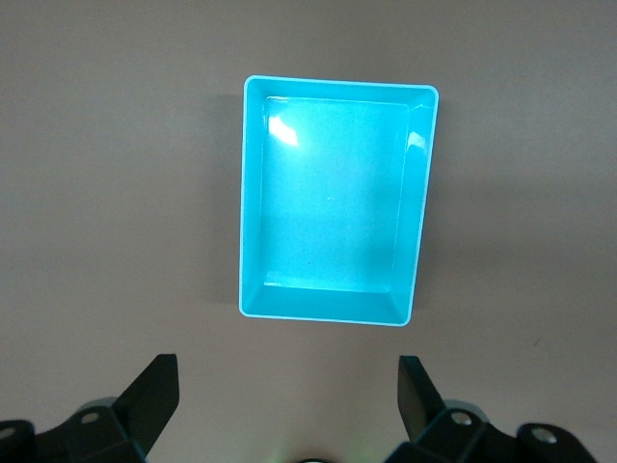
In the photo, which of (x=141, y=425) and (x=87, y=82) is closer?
(x=141, y=425)

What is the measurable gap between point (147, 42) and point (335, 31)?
27.6cm

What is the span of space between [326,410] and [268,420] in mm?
107

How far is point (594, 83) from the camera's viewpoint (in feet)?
1.804

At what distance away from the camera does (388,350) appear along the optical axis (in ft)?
2.109

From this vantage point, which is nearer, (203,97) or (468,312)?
(203,97)

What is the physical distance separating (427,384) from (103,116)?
617mm

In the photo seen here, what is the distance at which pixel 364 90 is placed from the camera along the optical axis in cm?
48.1

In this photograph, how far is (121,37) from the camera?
0.546 m

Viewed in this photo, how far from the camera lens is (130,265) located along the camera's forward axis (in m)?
0.618

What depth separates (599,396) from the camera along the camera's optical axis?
656 millimetres

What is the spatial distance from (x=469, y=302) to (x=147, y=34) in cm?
65.5

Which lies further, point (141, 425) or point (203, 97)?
point (203, 97)

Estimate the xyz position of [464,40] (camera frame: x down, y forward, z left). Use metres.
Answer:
(-0.285, 0.541, -0.223)

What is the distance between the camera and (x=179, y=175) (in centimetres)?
58.6

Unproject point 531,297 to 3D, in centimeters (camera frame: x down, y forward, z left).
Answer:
(10.3, 62.0, -36.8)

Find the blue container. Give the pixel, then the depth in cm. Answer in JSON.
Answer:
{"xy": [333, 203], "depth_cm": 59.2}

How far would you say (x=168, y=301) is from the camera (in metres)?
0.630
